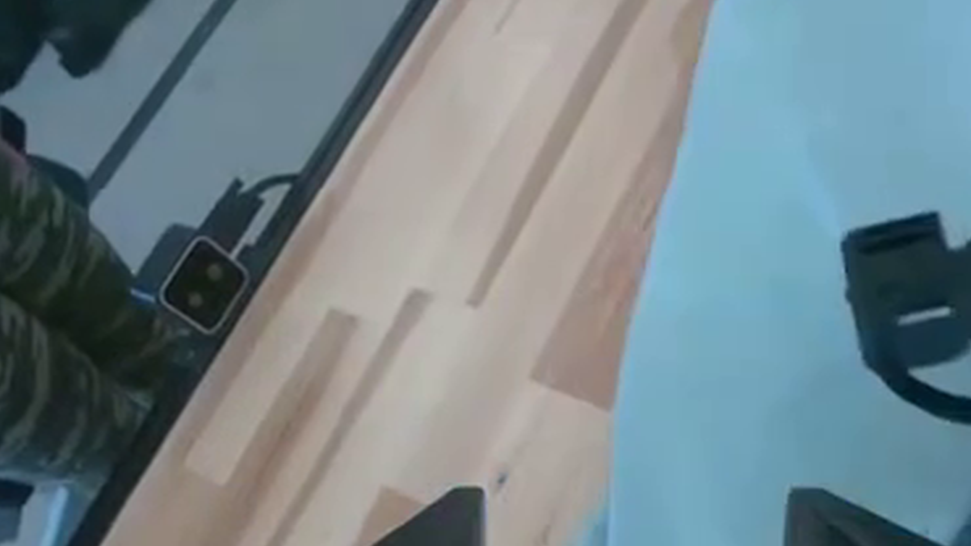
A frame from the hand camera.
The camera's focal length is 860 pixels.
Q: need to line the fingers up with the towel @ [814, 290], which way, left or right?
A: right
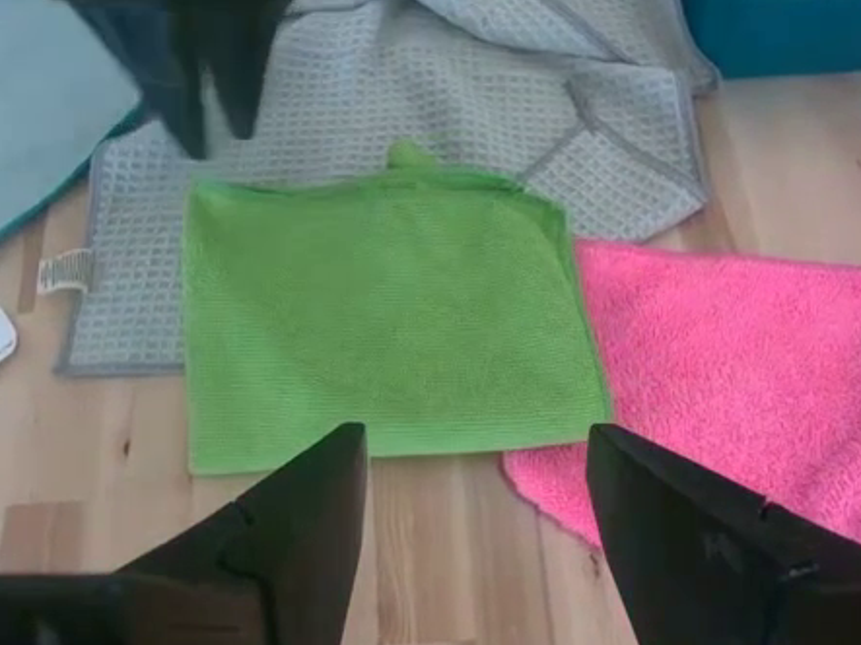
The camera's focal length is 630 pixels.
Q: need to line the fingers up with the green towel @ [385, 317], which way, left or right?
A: left
